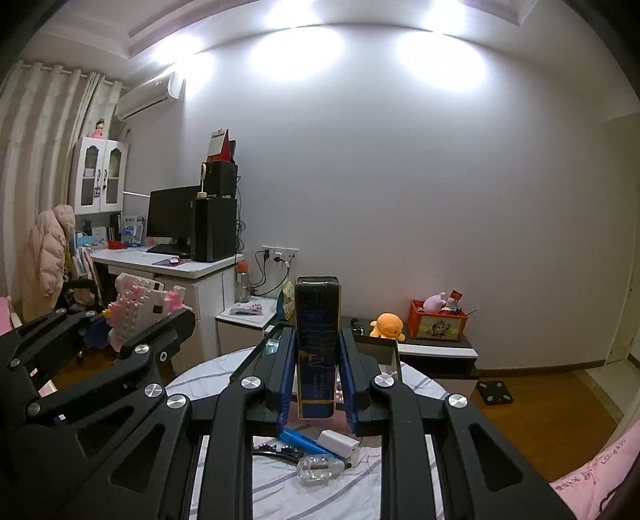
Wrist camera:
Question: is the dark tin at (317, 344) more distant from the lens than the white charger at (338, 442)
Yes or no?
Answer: No.

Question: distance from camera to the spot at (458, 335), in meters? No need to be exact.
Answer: Roughly 1.20 m.

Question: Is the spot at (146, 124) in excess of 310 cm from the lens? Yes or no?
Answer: No.

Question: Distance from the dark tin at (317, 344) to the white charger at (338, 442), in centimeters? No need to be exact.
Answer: Roughly 25 cm.

